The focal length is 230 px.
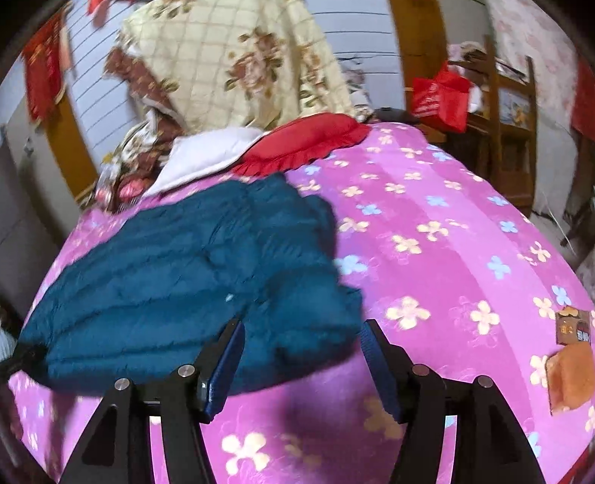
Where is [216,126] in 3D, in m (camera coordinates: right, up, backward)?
(-0.356, 0.521, -0.908)

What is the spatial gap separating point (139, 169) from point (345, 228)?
92.3cm

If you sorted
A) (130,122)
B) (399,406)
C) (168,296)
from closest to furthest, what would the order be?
(399,406) → (168,296) → (130,122)

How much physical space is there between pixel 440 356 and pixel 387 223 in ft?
0.676

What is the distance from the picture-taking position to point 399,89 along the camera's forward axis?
0.950 m

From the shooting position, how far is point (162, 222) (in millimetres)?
277

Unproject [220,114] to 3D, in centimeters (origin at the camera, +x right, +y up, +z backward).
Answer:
(-32.9, 56.2, -87.2)

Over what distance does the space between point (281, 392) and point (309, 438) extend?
0.162 feet

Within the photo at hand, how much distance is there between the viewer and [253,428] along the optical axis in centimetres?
15.1

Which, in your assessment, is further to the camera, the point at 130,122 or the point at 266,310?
the point at 130,122

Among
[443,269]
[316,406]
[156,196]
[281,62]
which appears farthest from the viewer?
[281,62]

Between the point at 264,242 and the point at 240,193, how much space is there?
0.377 feet

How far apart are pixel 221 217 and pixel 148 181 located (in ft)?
2.670

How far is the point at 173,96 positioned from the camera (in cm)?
74.3

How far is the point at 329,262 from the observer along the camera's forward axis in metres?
0.186

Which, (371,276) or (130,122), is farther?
(130,122)

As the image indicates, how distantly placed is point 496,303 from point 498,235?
136mm

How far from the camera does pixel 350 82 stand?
0.916 metres

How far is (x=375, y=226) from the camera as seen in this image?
1.063ft

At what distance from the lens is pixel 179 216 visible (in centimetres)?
28.0

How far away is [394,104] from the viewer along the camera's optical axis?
1.003 m

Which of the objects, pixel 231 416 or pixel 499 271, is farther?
pixel 499 271

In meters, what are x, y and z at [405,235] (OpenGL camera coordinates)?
(0.147, 0.011, -0.297)
